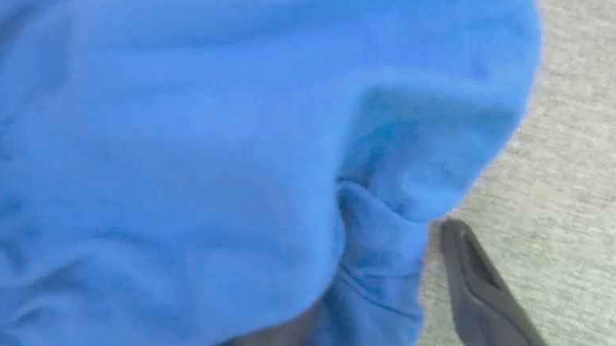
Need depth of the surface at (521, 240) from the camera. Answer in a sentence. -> The surface at (521, 240) is at a depth of 0.089m.
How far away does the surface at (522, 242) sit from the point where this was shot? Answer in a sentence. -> Along the camera's viewing axis, the surface at (522, 242) is 0.089m out.
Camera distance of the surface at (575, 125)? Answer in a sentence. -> The depth of the surface at (575, 125) is 0.086m.
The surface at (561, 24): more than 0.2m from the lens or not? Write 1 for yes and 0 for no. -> 0
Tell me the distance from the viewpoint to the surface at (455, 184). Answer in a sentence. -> Relative to the camera, the surface at (455, 184) sits at a depth of 0.085m.
